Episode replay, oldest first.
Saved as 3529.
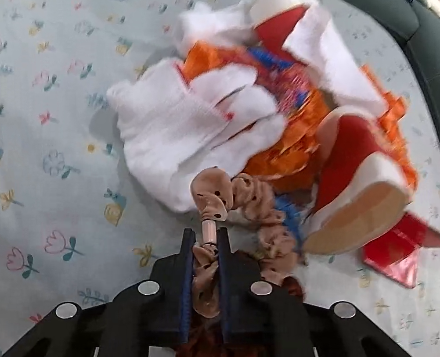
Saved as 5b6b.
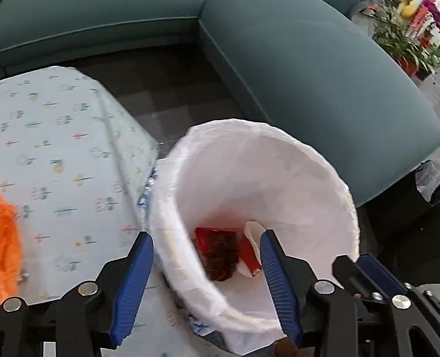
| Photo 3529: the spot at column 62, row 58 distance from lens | 17.8 cm. |
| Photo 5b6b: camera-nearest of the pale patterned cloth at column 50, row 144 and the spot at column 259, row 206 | The pale patterned cloth at column 50, row 144. |
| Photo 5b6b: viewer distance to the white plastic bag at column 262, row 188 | 43.5 cm. |
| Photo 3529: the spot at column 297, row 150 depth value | 16.7 cm. |
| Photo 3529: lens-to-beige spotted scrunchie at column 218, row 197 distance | 12.1 cm. |
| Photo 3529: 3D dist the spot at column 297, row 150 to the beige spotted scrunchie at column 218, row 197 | 7.3 cm. |
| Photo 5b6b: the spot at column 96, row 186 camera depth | 27.3 cm. |
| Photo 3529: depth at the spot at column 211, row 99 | 16.4 cm. |
